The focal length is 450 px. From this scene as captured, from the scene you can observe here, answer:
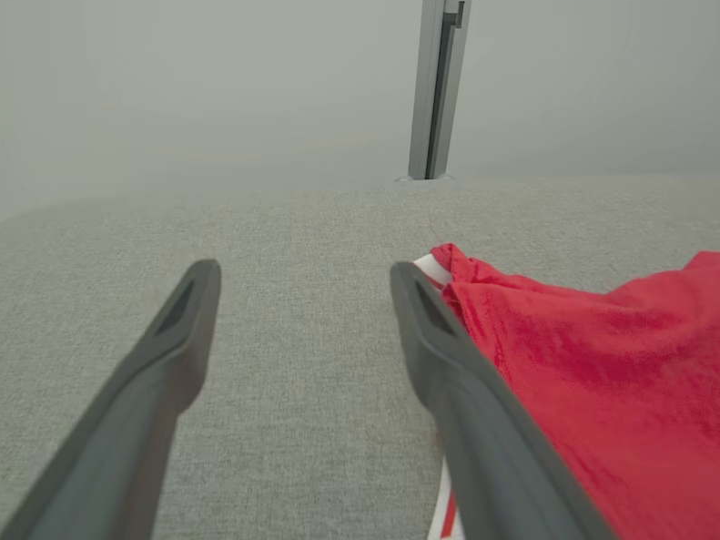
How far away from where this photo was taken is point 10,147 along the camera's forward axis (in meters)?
0.658

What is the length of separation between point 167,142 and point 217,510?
0.634m

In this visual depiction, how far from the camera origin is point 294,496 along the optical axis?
19.3 cm

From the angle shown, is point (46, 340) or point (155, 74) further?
point (155, 74)

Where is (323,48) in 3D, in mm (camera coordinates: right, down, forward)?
(-52, -322, 623)

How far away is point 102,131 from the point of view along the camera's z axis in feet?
2.166

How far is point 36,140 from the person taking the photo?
2.152ft

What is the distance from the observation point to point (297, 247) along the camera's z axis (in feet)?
1.125

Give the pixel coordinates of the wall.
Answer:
(101, 65)

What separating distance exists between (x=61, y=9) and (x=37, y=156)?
0.241 m

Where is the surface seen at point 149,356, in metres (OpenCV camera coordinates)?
(-0.035, 0.014, 0.072)

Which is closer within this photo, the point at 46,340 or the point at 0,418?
the point at 0,418

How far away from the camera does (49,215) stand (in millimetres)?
421

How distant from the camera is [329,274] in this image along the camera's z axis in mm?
311

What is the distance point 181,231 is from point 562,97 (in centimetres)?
62.0

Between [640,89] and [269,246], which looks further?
[640,89]

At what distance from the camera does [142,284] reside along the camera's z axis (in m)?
0.305

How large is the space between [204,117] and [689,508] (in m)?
0.694
